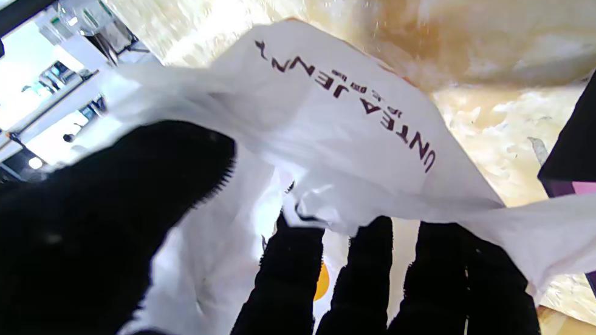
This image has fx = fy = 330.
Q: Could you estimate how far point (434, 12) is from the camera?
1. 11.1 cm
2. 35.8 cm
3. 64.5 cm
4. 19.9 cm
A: 4
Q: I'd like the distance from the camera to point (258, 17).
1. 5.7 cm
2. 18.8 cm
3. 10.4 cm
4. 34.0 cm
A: 4
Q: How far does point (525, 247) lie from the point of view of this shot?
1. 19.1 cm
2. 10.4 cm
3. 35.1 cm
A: 2
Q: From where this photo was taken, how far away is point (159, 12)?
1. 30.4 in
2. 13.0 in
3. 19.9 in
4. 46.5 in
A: 3
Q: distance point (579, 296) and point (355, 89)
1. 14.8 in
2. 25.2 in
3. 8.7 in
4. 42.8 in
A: 1
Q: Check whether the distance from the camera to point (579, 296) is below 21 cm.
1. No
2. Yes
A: 1
